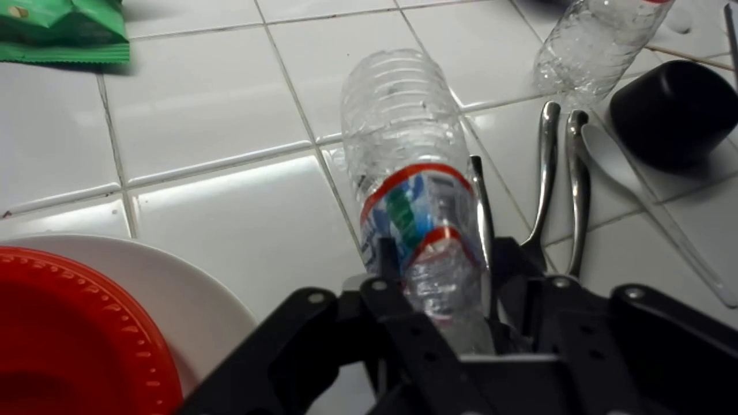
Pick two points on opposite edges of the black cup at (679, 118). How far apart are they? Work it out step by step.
Real span ≈ 7.7 cm
Opposite edges: (649, 71), (705, 158)
Span in the image = √((705 - 649)² + (158 - 71)²) = 103 px
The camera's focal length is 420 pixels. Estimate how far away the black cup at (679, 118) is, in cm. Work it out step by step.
Distance from the camera = focal length · real span / span in the image = 420 · 7.7 / 103 = 31.4 cm
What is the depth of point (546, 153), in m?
0.302
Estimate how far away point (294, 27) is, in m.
0.319
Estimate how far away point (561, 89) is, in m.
0.332
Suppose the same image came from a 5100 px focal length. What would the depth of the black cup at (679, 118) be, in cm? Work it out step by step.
Distance from the camera = focal length · real span / span in the image = 5100 · 7.7 / 103 = 381.3 cm
